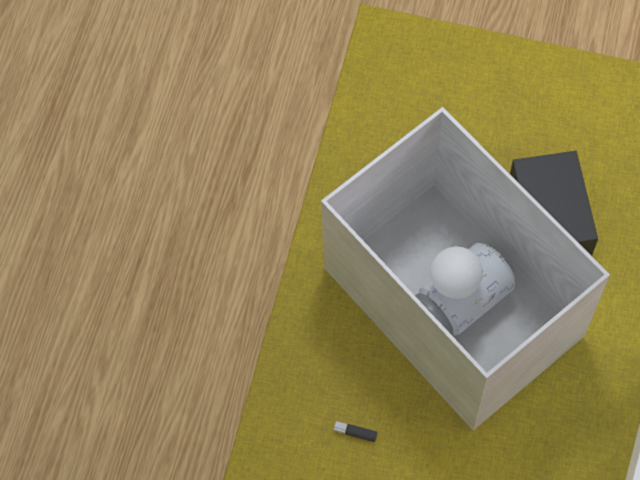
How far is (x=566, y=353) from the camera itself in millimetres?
2003

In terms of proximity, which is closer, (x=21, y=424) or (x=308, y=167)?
(x=21, y=424)

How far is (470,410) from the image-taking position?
6.271 feet

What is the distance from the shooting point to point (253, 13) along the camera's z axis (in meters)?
3.24

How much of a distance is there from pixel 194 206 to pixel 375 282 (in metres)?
1.22

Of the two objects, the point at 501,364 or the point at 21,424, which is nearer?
the point at 501,364

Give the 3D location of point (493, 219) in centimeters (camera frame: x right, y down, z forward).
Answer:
(22.9, -2.7, 199.8)

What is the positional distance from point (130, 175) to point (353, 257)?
1.28m

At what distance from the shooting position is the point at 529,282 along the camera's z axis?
203.8 cm

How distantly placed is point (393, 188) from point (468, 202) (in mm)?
111

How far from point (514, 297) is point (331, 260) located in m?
0.25

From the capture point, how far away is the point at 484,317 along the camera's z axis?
6.636ft

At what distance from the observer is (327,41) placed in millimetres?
3211

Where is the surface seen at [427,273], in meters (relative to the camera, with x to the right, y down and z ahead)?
(0.146, 0.045, 2.049)

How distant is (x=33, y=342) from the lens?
9.699 feet

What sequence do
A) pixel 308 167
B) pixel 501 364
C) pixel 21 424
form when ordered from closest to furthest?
pixel 501 364 < pixel 21 424 < pixel 308 167

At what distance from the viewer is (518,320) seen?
2.02 meters
